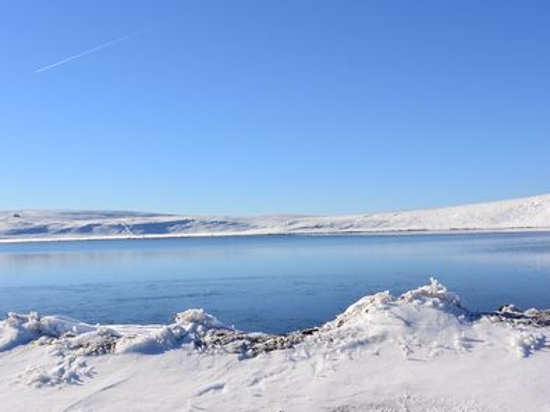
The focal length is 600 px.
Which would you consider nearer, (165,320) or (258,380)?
(258,380)

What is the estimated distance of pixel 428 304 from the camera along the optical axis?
1042cm

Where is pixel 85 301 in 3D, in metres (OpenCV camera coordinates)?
(-7.84, 3.95, 24.65)

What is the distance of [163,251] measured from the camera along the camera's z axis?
67680mm

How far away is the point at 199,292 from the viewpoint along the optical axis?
2639cm

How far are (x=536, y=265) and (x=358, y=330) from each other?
26822 millimetres

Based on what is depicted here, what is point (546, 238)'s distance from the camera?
62.3m

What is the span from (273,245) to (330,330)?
216 feet

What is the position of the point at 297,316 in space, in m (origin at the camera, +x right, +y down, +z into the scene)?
(0.67, 3.36, 18.20)

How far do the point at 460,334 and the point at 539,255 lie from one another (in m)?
33.8

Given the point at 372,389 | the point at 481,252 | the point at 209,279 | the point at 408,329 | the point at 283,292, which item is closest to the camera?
the point at 372,389

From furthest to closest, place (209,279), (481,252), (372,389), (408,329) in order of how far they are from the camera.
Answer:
(481,252), (209,279), (408,329), (372,389)

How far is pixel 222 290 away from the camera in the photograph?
27098 mm

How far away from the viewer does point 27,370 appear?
892cm

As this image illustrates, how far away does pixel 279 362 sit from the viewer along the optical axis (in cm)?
889

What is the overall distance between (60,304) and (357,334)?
1784 centimetres

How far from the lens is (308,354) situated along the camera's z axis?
9.11 metres

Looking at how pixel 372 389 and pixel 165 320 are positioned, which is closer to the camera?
pixel 372 389

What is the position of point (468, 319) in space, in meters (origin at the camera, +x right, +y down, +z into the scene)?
(3.29, 1.93, 10.26)

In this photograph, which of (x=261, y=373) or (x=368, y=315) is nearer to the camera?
(x=261, y=373)

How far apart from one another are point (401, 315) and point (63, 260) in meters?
50.7

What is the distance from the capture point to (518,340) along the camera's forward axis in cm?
897

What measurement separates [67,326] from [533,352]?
794 cm
